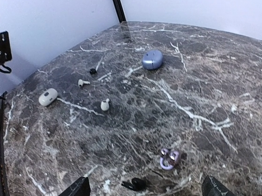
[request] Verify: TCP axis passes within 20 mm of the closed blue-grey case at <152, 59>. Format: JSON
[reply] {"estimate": false}
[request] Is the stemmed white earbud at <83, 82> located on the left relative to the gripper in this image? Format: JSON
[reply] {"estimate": true}
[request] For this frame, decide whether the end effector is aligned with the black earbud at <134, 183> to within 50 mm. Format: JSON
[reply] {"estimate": false}
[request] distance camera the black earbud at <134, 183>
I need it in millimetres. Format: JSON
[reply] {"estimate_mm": 172}
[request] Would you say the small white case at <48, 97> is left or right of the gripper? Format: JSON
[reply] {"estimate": "left"}
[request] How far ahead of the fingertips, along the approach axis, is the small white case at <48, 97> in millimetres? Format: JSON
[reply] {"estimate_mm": 255}
